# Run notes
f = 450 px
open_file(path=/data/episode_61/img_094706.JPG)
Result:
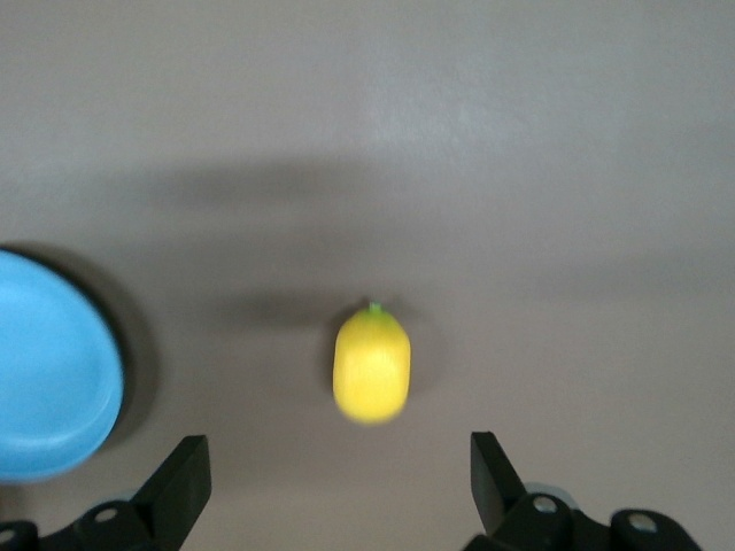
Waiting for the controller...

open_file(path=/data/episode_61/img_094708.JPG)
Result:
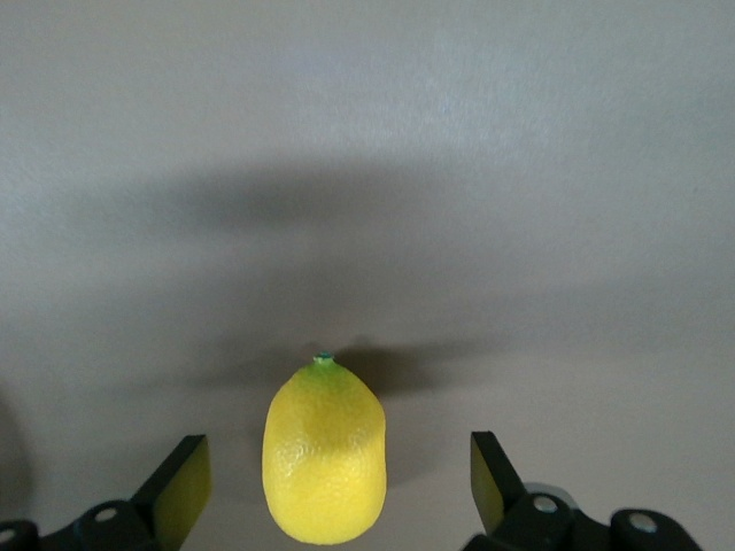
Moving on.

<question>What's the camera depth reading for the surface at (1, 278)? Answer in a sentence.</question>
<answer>The depth is 22.9 centimeters.</answer>
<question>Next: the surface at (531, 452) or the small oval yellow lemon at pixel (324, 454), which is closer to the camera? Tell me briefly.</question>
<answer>The small oval yellow lemon at pixel (324, 454).</answer>
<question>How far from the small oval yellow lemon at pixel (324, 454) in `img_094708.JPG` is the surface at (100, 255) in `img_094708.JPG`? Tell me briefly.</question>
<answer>Roughly 15.1 centimeters.</answer>
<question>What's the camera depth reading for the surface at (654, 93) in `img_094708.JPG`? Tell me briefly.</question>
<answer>19.9 centimeters.</answer>
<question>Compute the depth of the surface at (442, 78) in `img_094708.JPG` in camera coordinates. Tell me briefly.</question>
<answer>20.0 centimeters, roughly.</answer>
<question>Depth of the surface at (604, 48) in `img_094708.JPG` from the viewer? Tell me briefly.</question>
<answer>Roughly 19.5 centimeters.</answer>
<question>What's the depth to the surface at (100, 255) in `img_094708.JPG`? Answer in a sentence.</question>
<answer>I'd estimate 22.5 centimeters.</answer>
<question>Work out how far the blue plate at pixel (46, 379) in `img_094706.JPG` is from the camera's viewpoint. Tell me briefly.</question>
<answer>37.0 centimeters, roughly.</answer>
